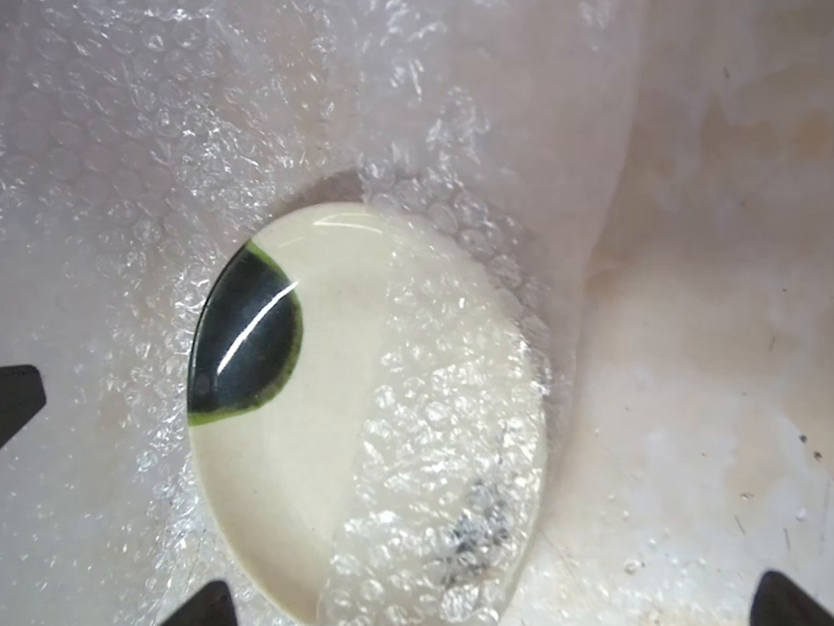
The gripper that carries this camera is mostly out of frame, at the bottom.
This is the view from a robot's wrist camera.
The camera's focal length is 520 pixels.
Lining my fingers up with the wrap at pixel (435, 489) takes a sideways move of eighteen millimetres left.
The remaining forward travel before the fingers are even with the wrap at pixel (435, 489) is eighty-four millimetres.
